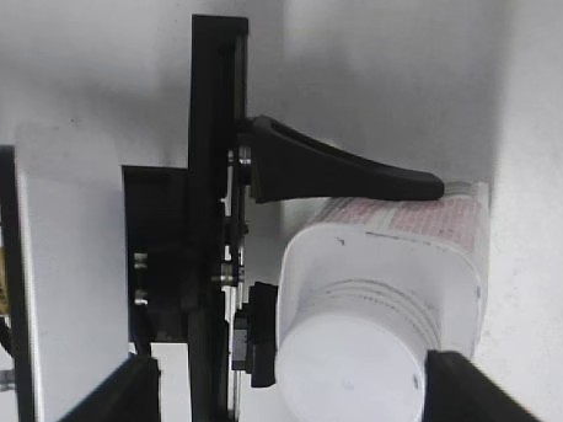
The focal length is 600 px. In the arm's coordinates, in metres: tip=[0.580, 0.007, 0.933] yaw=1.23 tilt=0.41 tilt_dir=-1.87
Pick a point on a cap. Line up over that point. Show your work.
Cap: pixel (347, 375)
Going straight down, the gripper lands at: (337, 331)
Offset right in the image ≈ 0.004 m
Offset up in the image ≈ -0.010 m
Image right, in the arm's axes = (cos(yaw), sin(yaw)) = (cos(1.23), sin(1.23)) = (0.334, 0.942)
Image up, in the arm's axes = (-sin(yaw), cos(yaw)) = (-0.942, 0.334)
Move = offset right * image right + offset up * image up = 0.004 * (0.334, 0.942) + (-0.010) * (-0.942, 0.334) = (0.011, 0.000) m
Goal = tip + move = (0.580, 0.007) + (0.011, 0.000) = (0.591, 0.007) m
Length of the move = sqrt(0.011^2 + 0.000^2) = 0.011 m
Lined up to begin with (within 0.02 m)? 0.011 < 0.02, so yes
